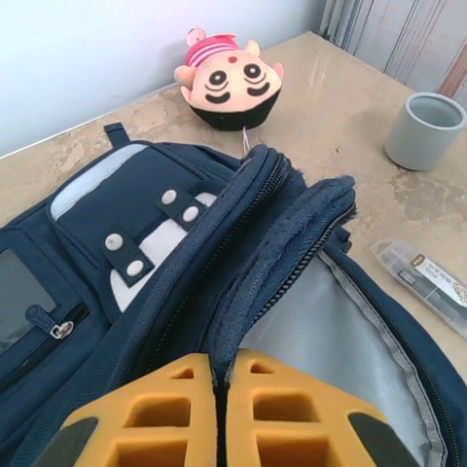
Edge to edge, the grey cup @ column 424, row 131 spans 7 centimeters.
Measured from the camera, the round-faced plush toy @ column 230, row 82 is 47 centimeters away.
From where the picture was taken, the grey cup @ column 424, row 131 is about 45 centimeters away.
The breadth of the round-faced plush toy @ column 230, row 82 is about 14 centimeters.
